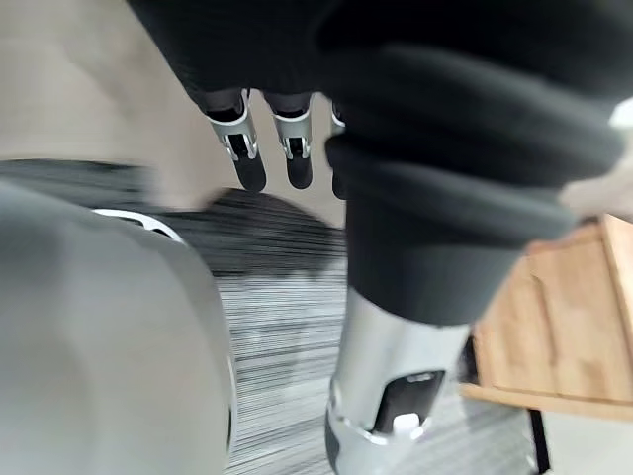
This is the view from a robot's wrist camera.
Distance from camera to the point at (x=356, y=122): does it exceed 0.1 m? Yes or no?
no

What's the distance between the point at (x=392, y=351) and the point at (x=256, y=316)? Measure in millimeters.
Best guess: 558 mm.

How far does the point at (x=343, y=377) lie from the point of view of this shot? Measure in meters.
I'd estimate 0.095 m.

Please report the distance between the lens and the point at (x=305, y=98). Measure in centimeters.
It's roughly 12.3 cm from the lens.

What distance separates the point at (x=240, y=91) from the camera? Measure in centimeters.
The depth is 10.8 cm.

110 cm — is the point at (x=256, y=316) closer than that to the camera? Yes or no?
yes

